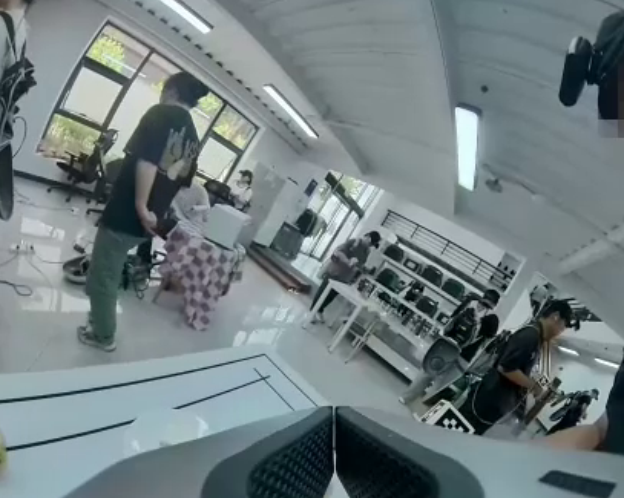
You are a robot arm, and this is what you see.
The depth of pixel x=223, y=108 is 14.6 feet.
The range from the camera to pixel x=144, y=420 is 0.9 feet.
From the lens, pixel x=523, y=236 is about 9.7 feet away.
The segment joining pixel x=376, y=282 and pixel x=293, y=137 has a length of 12.8 feet.
Pixel x=293, y=137 appears at a camera distance of 17.7 feet.
From pixel x=144, y=420 to pixel x=523, y=236 it is 15.1 feet.
Pixel x=223, y=108 and pixel x=308, y=117 are 6.0 feet apart.
